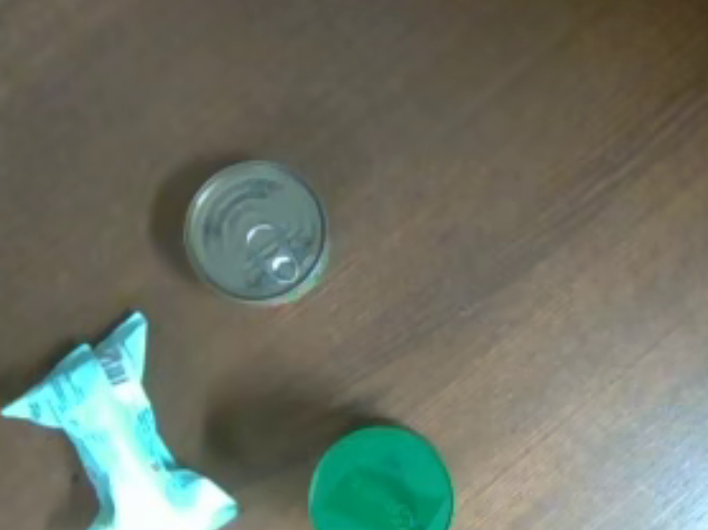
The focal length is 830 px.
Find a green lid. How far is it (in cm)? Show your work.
Location: (385, 493)
Edges: (309, 499), (452, 499)
Apparent size = 452 − 309 = 143 px
Real size ≈ 6.4 cm
Depth = focal length × real size ÷ apparent size = 830 × 6.4 ÷ 143 = 37.1 cm
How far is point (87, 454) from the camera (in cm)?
41.0
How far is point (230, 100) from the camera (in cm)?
48.1
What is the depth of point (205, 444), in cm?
45.4
